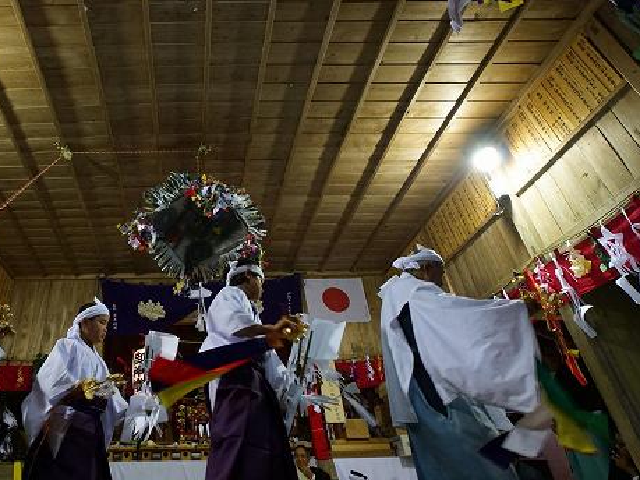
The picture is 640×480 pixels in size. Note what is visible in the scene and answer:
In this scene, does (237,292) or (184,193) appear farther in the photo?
(184,193)

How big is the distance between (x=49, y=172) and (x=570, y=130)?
21.0 ft

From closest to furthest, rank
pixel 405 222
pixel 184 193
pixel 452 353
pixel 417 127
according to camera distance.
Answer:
pixel 452 353 → pixel 184 193 → pixel 417 127 → pixel 405 222

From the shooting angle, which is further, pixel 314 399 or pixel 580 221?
pixel 580 221

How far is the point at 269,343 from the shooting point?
2.42 m

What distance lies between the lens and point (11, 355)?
7082 mm

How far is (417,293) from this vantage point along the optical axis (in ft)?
8.94

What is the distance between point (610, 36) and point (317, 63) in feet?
9.19

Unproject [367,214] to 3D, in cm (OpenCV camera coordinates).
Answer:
(71, -39, 807)

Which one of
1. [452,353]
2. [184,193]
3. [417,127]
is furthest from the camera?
[417,127]

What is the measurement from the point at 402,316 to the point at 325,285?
19.0 ft

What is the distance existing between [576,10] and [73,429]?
6030 millimetres

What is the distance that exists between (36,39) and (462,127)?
520 centimetres

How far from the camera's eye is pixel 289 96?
19.1ft

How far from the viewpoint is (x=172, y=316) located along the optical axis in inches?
305

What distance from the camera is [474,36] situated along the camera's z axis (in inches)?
219

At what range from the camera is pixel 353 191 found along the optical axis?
7.56 metres

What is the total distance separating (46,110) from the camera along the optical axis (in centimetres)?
524

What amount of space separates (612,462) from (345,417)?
365 cm

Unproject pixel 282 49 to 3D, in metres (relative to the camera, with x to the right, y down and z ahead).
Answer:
(-0.46, -2.04, 5.26)

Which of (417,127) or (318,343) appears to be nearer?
(318,343)

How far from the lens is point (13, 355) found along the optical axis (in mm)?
7100

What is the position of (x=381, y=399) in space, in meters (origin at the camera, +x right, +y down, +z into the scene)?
(1.03, 2.86, 8.35)
